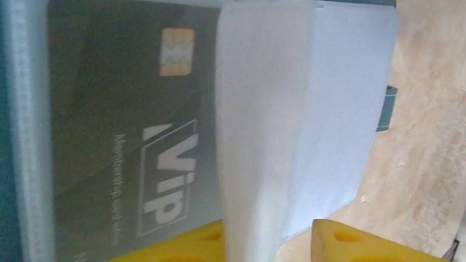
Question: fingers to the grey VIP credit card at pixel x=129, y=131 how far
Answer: 47mm.

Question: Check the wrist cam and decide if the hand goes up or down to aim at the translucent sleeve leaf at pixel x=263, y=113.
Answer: Up.

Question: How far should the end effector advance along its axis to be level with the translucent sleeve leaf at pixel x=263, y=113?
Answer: 27mm.

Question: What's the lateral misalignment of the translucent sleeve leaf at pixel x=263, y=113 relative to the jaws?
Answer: Left 5mm.

